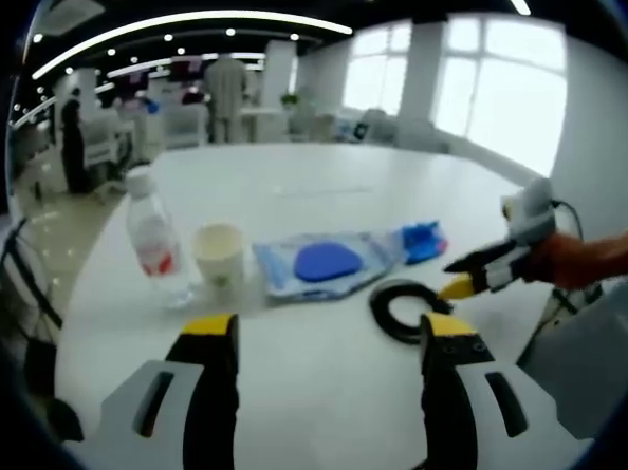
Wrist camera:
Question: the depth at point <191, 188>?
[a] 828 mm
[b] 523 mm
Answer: b

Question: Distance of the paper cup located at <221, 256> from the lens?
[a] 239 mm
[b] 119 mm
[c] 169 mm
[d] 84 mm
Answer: a

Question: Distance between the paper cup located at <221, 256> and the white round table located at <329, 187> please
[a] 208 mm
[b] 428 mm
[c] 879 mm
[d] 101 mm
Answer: b

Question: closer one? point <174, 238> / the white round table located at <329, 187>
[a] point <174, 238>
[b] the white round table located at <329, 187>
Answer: a

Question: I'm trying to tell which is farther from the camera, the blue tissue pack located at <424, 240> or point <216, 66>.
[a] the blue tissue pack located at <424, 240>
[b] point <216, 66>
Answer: b

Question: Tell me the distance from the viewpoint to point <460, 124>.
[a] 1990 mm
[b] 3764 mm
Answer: a

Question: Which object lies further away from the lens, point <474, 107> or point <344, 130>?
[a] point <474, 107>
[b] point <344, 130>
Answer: b

